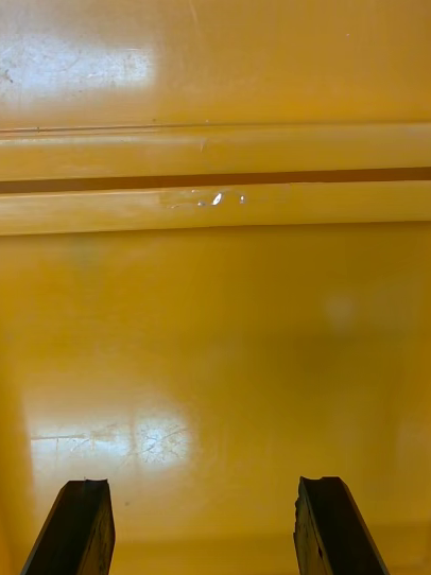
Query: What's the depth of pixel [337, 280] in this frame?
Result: Along the camera's viewing axis, pixel [337, 280] is 0.233 metres out.
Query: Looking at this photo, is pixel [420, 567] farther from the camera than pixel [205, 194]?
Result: yes
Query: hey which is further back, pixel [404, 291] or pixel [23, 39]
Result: In terms of distance to the camera, between pixel [404, 291] and pixel [23, 39] the larger belongs to pixel [404, 291].
